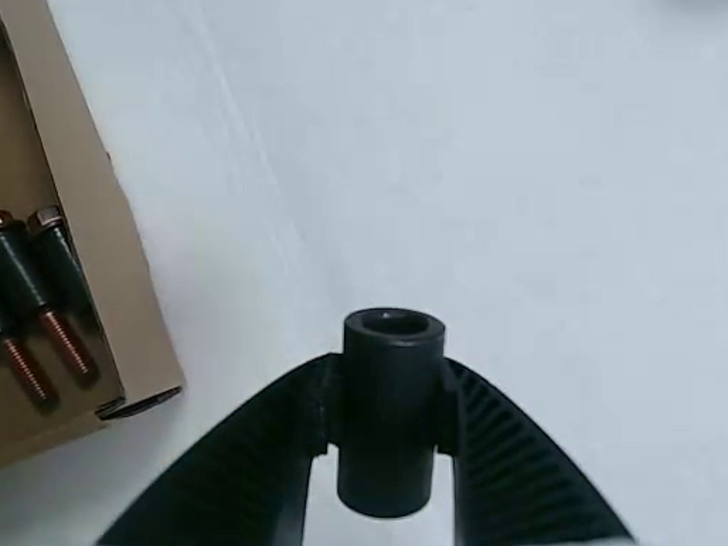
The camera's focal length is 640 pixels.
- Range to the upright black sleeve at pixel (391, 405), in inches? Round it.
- approximately 5 in
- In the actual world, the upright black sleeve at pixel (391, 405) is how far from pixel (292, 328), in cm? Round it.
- approximately 14 cm
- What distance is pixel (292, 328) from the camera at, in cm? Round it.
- approximately 26 cm
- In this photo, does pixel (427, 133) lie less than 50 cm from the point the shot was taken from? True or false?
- true
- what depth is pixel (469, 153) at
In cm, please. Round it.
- approximately 25 cm
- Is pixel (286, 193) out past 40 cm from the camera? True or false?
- false
